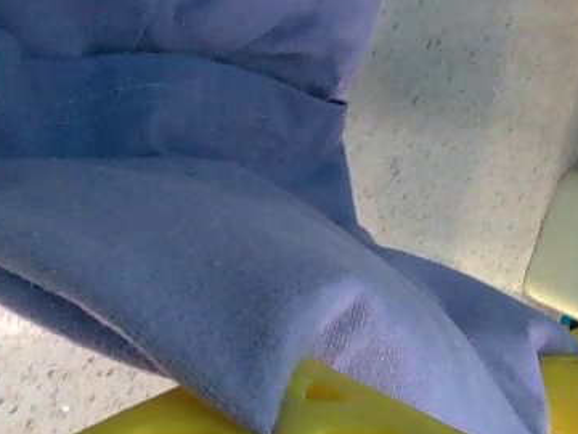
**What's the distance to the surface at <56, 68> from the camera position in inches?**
7.1 inches

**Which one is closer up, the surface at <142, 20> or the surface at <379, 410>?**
the surface at <379, 410>

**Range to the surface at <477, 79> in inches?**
15.3 inches

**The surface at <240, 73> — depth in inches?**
8.9 inches

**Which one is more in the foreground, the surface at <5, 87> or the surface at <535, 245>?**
the surface at <5, 87>

